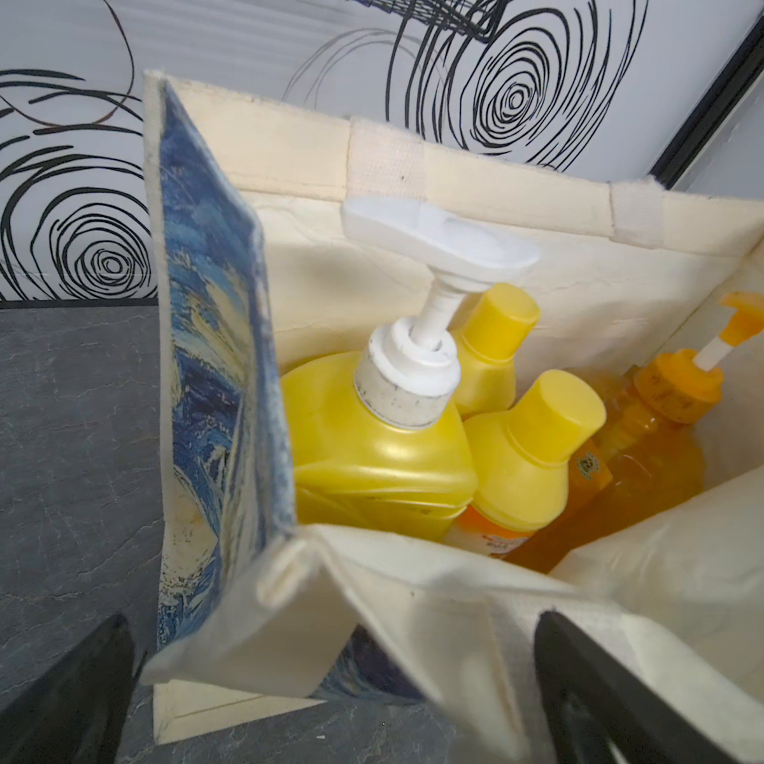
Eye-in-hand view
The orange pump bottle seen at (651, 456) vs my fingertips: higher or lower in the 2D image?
Higher
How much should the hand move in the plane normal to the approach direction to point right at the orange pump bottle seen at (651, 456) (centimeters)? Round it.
Right 18 cm and down 5 cm
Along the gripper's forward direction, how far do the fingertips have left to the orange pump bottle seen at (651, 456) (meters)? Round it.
Around 0.13 m
